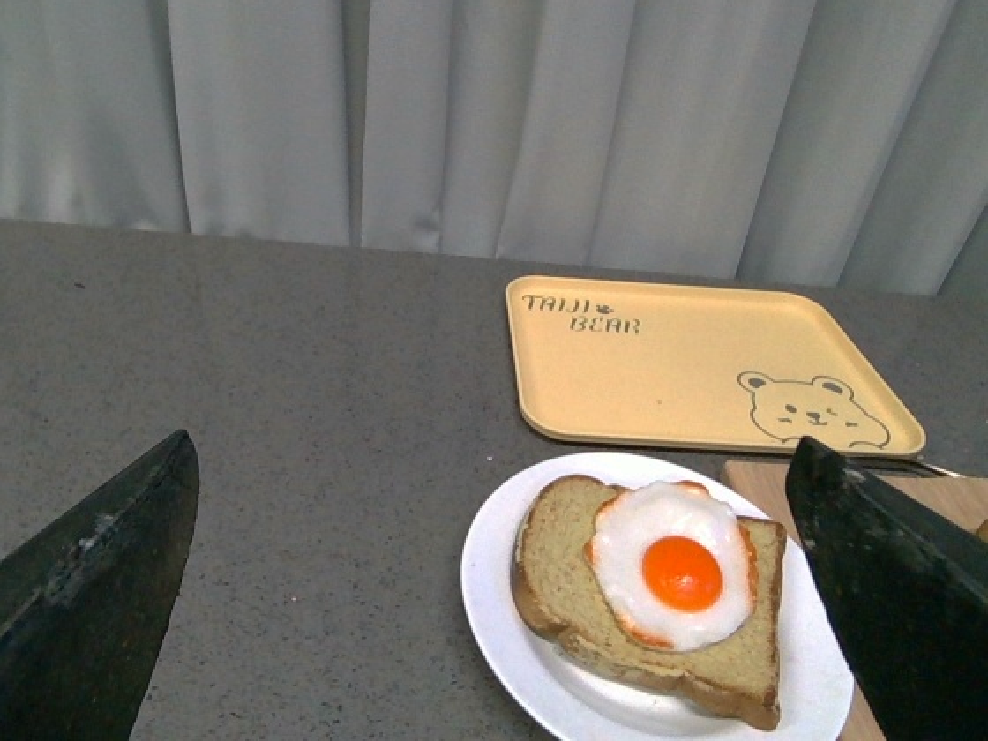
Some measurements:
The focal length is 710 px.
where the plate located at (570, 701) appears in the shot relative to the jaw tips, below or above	below
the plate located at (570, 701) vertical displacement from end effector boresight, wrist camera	25.2 cm down
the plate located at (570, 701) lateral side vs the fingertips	right
